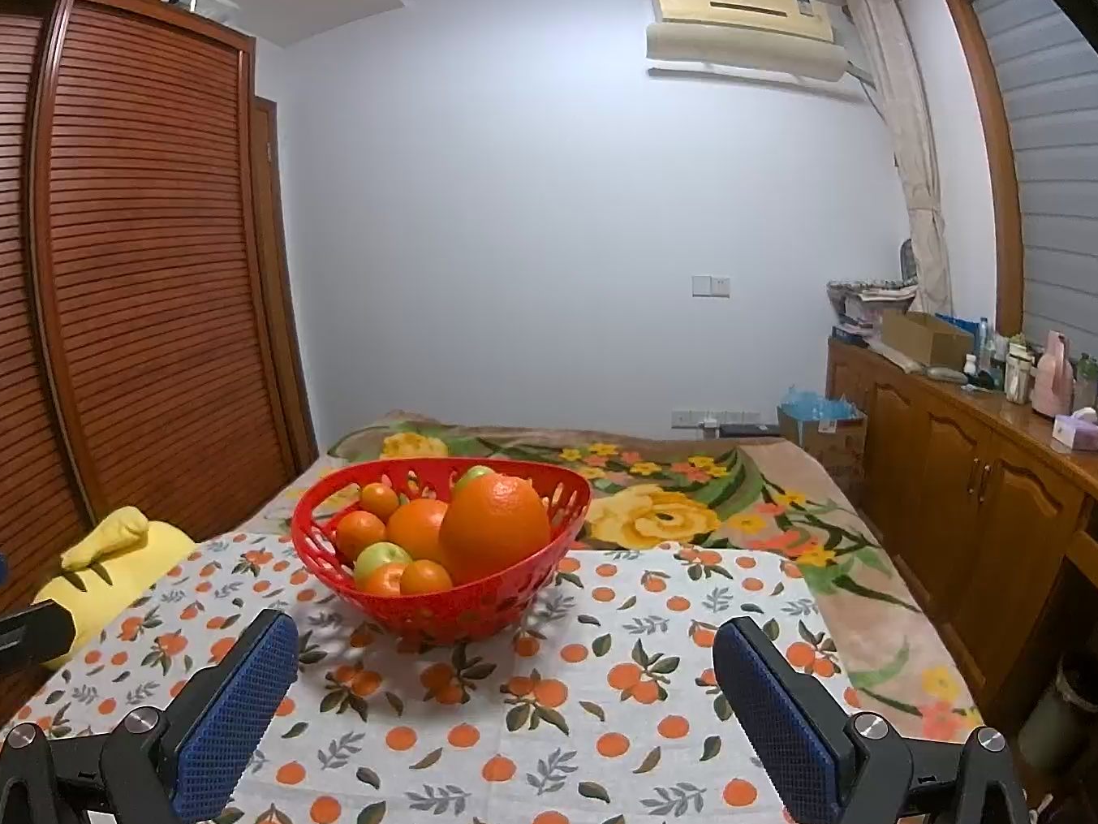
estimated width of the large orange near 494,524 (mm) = 74
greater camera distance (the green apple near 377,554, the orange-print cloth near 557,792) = green apple
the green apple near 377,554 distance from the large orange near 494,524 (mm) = 121
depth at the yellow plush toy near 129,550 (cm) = 67.9
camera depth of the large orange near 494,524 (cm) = 31.8
